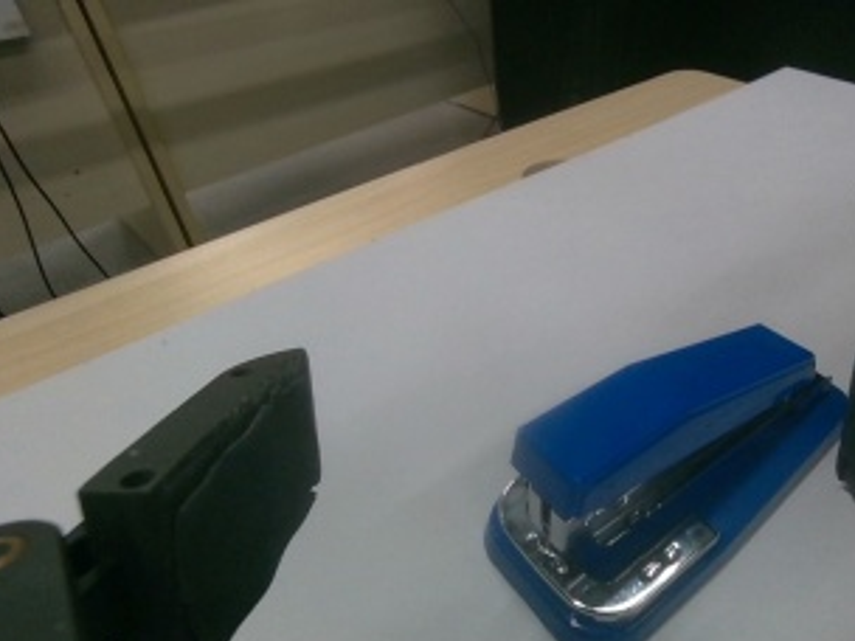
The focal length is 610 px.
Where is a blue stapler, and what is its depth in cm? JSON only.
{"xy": [665, 456], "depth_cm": 15.7}
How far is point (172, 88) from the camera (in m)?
1.178
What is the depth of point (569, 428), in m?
0.150
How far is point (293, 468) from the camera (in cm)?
8.6
